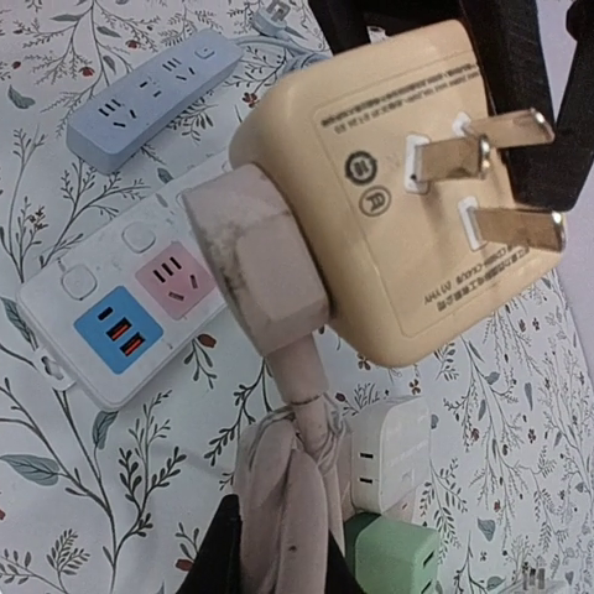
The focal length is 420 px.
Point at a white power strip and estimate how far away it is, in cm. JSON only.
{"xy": [116, 306], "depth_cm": 20.2}
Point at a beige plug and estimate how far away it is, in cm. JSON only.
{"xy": [378, 141], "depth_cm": 6.2}
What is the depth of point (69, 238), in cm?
23.1
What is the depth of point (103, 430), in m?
0.205
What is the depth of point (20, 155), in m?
0.231
